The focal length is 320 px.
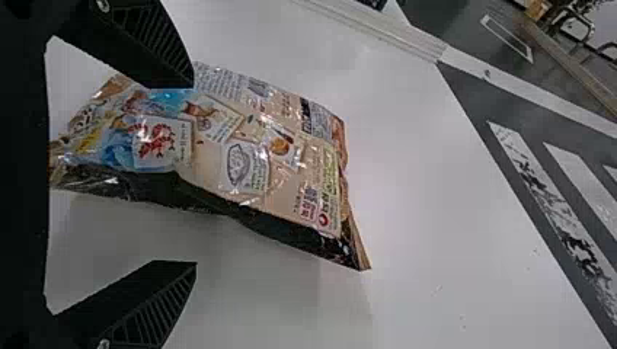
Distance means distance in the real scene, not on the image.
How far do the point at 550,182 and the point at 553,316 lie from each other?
2.640 m

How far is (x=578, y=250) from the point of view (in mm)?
1962

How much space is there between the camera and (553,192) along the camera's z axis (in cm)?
233.7

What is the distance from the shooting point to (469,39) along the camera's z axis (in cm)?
418.5

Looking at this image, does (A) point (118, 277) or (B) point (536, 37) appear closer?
(A) point (118, 277)

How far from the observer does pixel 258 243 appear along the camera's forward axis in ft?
0.790

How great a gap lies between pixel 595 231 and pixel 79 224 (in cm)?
298.8

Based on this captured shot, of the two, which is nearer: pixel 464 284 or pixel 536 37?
pixel 464 284

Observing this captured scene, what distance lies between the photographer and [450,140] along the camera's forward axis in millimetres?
478

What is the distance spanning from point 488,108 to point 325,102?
2.978 metres

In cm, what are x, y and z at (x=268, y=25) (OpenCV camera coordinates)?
(-6.8, -22.2, 47.3)

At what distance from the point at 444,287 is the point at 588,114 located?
570.5 centimetres

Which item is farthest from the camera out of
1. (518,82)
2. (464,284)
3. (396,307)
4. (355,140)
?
(518,82)

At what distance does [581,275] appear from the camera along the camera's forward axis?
1799 mm

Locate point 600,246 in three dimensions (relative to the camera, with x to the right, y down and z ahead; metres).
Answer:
(1.940, 0.498, 2.122)

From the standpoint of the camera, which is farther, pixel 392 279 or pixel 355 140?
pixel 355 140

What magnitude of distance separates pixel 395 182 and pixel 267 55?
234 millimetres

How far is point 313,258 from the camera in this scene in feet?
0.832

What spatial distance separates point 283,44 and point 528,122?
11.305 ft

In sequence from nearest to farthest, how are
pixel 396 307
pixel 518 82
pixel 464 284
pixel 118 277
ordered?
pixel 118 277
pixel 396 307
pixel 464 284
pixel 518 82

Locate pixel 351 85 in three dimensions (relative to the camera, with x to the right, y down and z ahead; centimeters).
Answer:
(5.5, -12.8, 46.0)

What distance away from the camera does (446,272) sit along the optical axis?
303 mm

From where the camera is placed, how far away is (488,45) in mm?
4443
